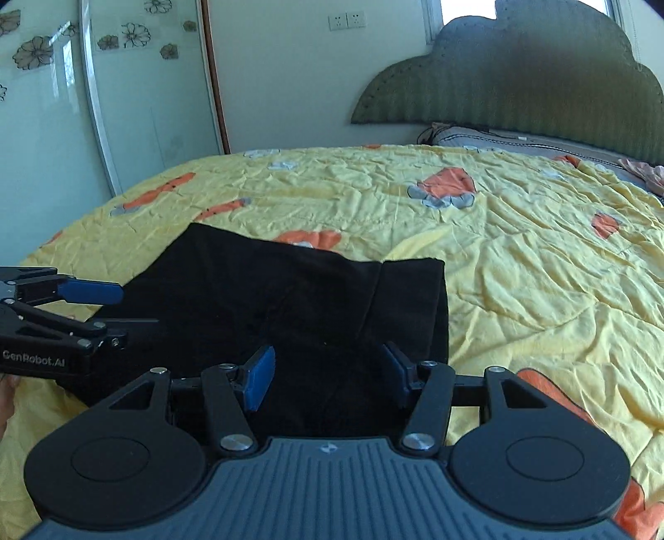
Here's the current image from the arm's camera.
A string stretched from point (250, 113) to point (331, 381) would measure 167.7 centimetres.
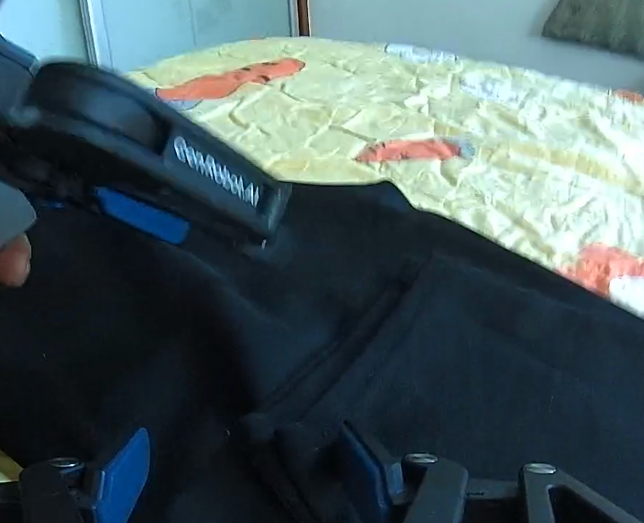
A string stretched from point (296, 288) to point (563, 51) would measure 136.7 centimetres.
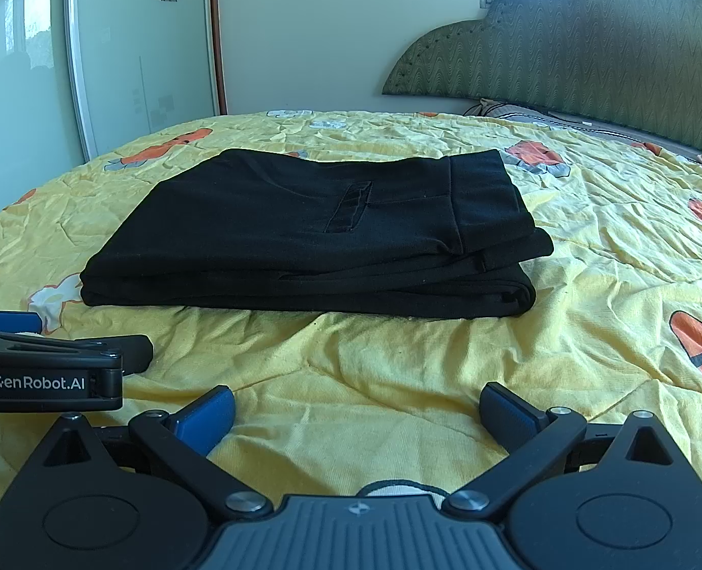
A string stretched from point (291, 466) to point (283, 144) would measure 47.3 centimetres.
